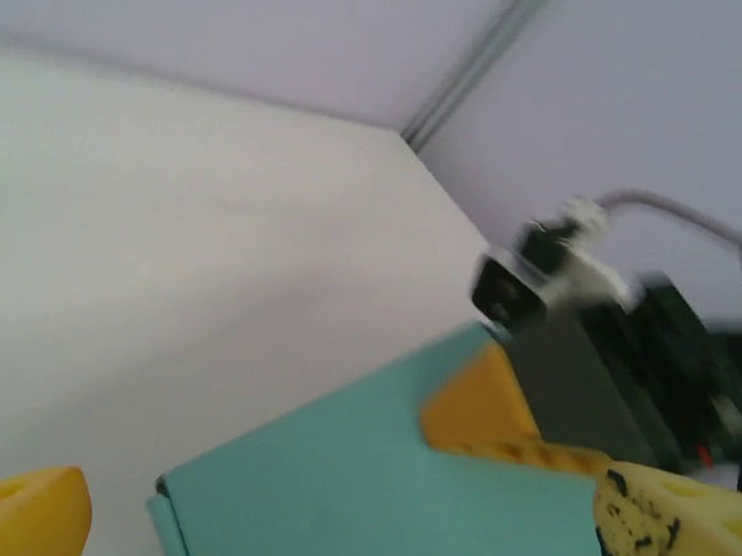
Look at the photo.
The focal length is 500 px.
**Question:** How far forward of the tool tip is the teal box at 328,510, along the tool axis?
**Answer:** 0.057m or so.

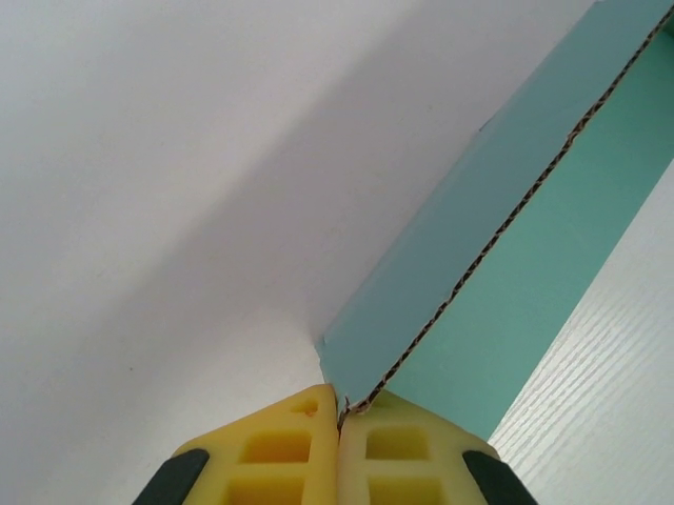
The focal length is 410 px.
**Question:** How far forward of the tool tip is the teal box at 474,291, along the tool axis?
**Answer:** 0.115m or so.

